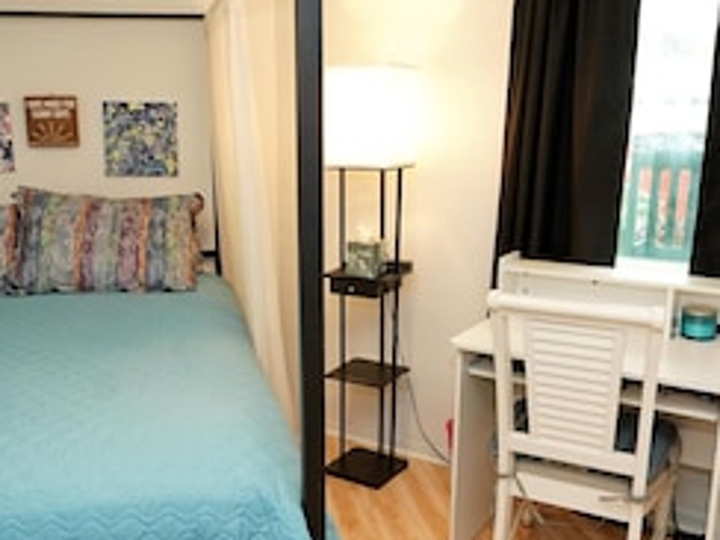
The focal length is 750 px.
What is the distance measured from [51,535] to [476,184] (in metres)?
2.08

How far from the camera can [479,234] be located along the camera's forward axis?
2942mm

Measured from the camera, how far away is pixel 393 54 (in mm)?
3023

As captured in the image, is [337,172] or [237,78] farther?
[337,172]

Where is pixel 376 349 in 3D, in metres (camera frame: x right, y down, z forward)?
(0.06, 0.35, 3.26)

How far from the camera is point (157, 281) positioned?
2869 millimetres

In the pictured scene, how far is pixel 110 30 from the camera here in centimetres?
317

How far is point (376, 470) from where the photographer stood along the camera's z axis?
304 centimetres

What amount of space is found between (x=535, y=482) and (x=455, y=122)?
1.42 meters

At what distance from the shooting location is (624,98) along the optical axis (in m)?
2.51

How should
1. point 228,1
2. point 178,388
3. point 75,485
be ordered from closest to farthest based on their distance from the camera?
point 75,485 < point 178,388 < point 228,1

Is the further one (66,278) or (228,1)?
(66,278)

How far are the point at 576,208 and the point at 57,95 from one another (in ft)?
7.10

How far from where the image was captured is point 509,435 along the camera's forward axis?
2.10 meters

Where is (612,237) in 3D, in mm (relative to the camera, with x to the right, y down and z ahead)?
(842, -104, 2584)

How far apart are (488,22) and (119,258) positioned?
5.40 ft

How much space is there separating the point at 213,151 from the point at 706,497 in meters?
2.31

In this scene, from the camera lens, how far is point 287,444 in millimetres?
1608

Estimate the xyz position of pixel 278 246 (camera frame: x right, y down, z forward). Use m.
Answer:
(-0.33, -0.09, 2.91)

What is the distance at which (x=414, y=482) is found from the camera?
300 centimetres

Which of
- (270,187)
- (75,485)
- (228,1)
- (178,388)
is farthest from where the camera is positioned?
(270,187)

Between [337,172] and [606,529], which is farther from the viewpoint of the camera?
[337,172]

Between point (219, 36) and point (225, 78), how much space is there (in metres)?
0.21
